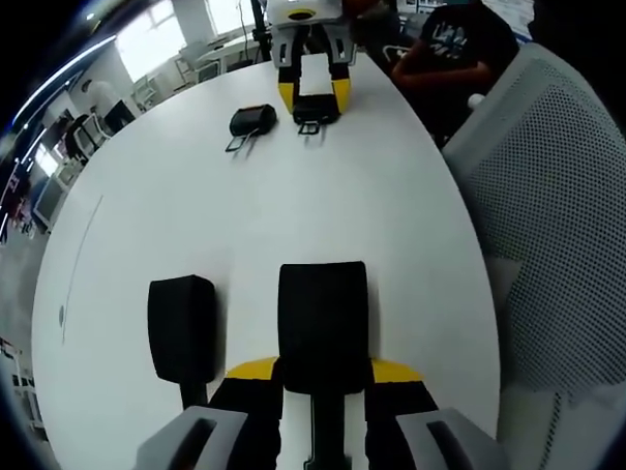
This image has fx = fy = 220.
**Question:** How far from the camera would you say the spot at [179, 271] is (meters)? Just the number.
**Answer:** 0.162

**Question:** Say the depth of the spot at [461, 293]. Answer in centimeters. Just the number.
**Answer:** 12.5

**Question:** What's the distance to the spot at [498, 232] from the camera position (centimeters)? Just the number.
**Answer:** 16.6

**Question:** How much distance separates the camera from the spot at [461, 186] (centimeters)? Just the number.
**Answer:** 19.3

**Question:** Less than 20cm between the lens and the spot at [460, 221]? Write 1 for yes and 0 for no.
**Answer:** 1

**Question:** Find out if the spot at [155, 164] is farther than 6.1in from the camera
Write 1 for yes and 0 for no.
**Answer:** 1

